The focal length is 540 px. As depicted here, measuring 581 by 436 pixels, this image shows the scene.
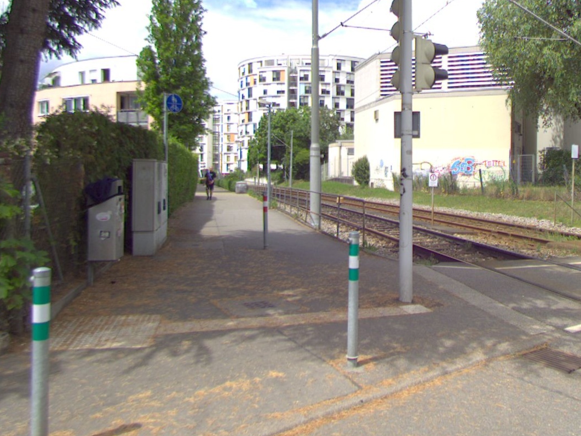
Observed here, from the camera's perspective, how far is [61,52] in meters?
9.00

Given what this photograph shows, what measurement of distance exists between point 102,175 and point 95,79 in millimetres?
47772

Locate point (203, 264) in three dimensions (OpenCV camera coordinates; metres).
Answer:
(-1.15, 0.59, 7.75)

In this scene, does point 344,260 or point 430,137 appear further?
point 430,137

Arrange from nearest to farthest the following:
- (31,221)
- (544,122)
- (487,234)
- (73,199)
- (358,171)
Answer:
(31,221) → (73,199) → (487,234) → (544,122) → (358,171)

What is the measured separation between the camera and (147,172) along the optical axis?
846cm

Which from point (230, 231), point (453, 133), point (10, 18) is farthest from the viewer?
point (453, 133)

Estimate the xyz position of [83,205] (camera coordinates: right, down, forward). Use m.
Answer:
(-2.26, -0.16, 6.46)

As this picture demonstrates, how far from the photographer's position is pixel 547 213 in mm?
19521

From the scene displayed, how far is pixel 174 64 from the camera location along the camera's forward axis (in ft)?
133

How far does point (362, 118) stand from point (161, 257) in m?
42.9

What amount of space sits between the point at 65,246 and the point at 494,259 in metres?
6.70

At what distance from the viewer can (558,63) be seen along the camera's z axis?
2731 cm

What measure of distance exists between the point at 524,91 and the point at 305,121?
46774 mm

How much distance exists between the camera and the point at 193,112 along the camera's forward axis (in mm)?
41700

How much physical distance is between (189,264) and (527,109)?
32820 mm

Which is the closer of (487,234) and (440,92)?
(487,234)

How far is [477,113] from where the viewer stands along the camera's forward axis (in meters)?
36.9

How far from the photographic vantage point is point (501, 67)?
30079mm

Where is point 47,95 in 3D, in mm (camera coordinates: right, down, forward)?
(-21542, -10749, 52028)

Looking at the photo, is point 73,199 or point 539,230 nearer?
point 73,199

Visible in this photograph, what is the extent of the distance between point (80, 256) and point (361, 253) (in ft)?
14.4

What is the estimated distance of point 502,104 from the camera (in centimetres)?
3592
